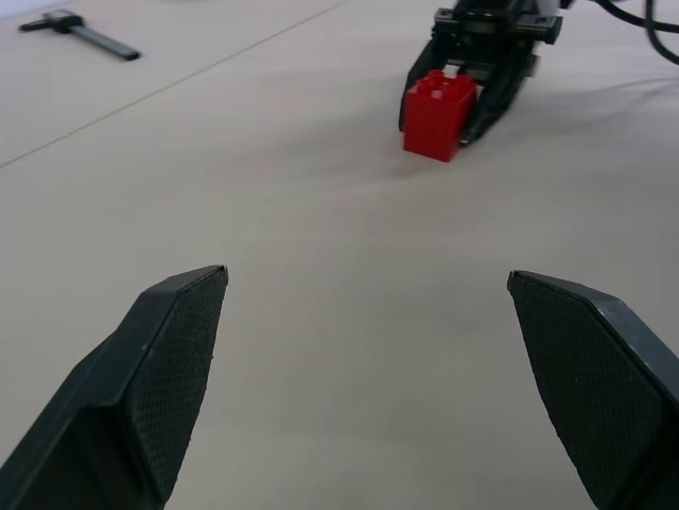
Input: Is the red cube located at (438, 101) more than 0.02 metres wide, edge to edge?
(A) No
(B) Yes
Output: (B) Yes
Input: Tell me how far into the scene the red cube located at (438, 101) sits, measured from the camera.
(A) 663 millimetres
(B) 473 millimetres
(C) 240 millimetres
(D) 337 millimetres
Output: (C) 240 millimetres
